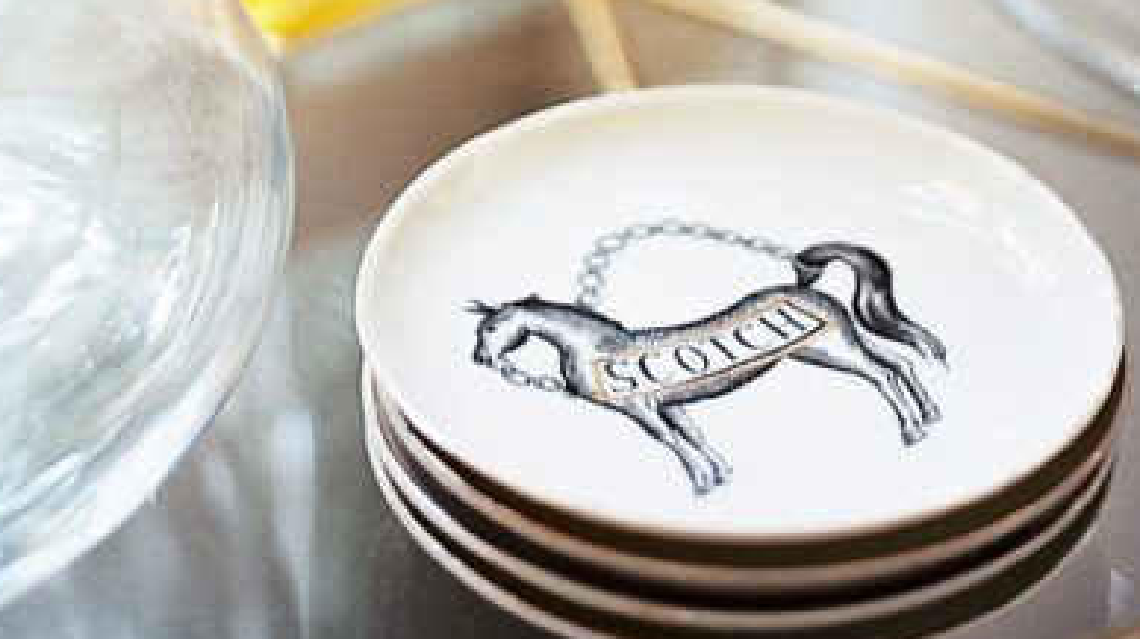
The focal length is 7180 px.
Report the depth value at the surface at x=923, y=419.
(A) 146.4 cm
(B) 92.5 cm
B
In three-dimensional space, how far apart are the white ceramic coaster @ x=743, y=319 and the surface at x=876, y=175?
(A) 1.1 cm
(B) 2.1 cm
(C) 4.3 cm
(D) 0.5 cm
C
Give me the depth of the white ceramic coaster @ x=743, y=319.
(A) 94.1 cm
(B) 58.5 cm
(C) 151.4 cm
A
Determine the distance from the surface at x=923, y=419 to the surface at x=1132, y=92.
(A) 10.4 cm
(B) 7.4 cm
A
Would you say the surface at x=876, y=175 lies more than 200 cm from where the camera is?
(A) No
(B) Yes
A
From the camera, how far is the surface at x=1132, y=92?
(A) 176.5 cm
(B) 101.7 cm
B
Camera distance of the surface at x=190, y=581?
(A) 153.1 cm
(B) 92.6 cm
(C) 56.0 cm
B
